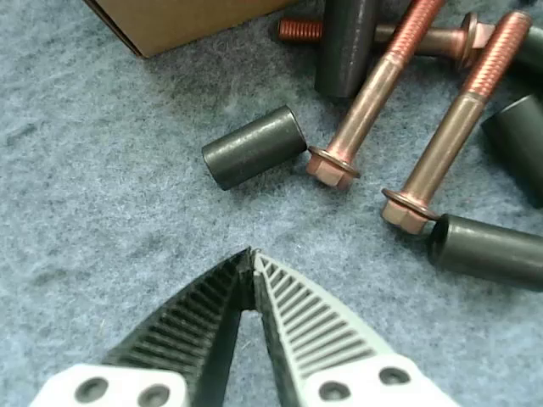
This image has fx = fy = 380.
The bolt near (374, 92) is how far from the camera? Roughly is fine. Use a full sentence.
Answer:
In camera coordinates, the bolt near (374, 92) has a depth of 127 mm.
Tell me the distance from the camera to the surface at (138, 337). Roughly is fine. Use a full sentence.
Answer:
The z-distance from the camera to the surface at (138, 337) is 88 mm.
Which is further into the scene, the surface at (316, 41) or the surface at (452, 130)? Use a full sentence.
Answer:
Of the pair the surface at (316, 41) and the surface at (452, 130), the one farther out is the surface at (316, 41).
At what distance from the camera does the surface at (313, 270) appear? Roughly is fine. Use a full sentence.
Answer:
The surface at (313, 270) appears at a camera distance of 137 mm.
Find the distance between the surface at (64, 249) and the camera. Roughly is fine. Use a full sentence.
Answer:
The z-distance from the camera to the surface at (64, 249) is 150 mm.
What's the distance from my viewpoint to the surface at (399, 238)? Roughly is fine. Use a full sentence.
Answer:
The range from the camera to the surface at (399, 238) is 135 mm.
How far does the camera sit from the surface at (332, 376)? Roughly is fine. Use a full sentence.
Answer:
The picture puts the surface at (332, 376) at a depth of 72 mm.
